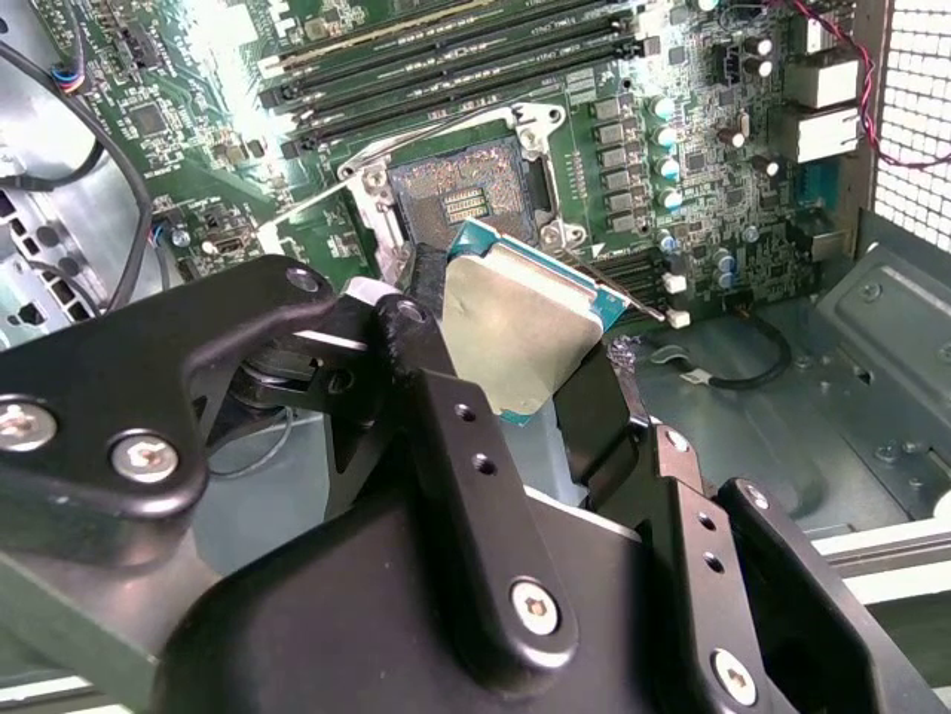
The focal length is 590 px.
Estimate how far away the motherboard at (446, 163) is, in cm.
26.0
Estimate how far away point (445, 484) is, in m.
0.075
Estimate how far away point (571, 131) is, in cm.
25.5
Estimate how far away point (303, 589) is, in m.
0.060
